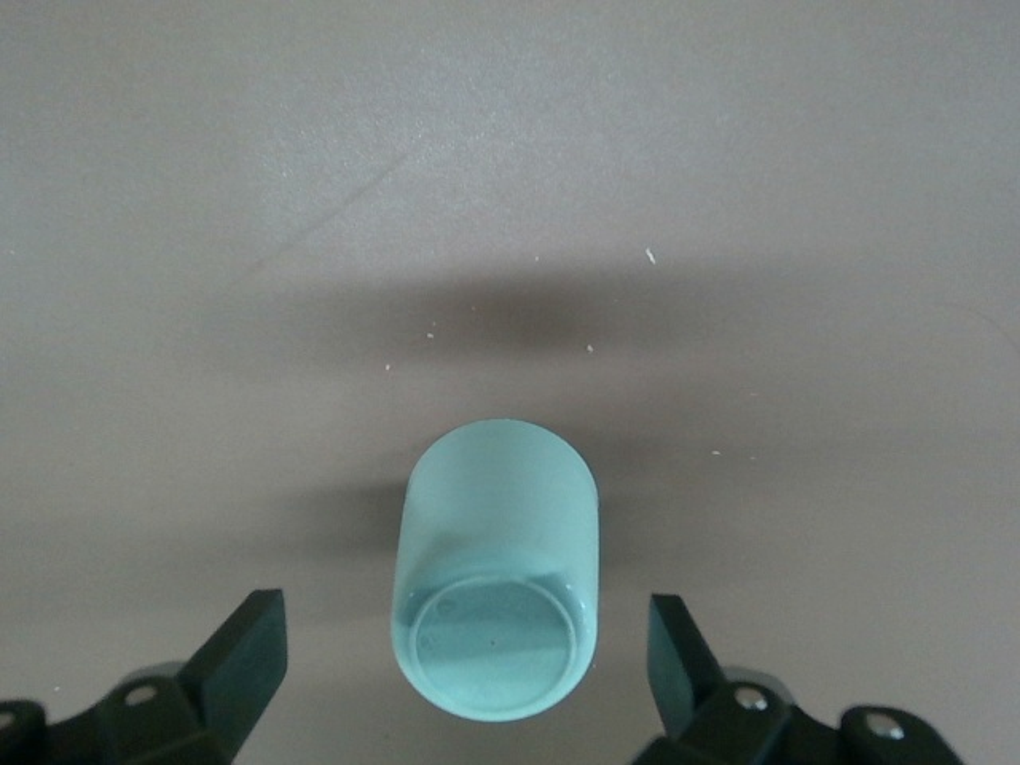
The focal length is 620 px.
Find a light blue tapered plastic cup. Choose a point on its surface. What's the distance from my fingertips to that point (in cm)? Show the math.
Where the fingertips would meet: pixel (473, 609), depth ≈ 16.4 cm
Light blue tapered plastic cup: pixel (498, 558), depth ≈ 16.1 cm
Ahead = object depth - fingertip depth = 16.1 - 16.4 = -0.3 cm
Right of the fingertips ≈ 0.7 cm
Down from the fingertips ≈ -1.4 cm
Distance = √(ahead² + right² + down²) = √((-0.3)² + 0.7² + (-1.4)²) = 1.6 cm
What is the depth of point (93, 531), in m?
0.25
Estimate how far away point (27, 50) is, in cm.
20.2
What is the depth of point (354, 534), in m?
0.25
